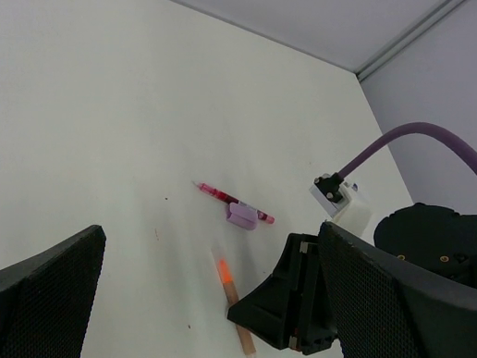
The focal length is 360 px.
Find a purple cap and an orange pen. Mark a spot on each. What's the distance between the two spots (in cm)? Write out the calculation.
Purple cap: at (243, 216), depth ≈ 43.6 cm
Orange pen: at (225, 275), depth ≈ 39.7 cm
Offset in the image plane ≈ 6.5 cm
Depth offset = 43.6 - 39.7 = 3.9 cm
Straight-line distance = √(offset in the image plane² + depth offset²) = √(6.5² + 3.9²) = 7.6 cm
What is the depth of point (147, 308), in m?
0.339
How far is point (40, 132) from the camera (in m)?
0.359
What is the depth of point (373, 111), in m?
0.879
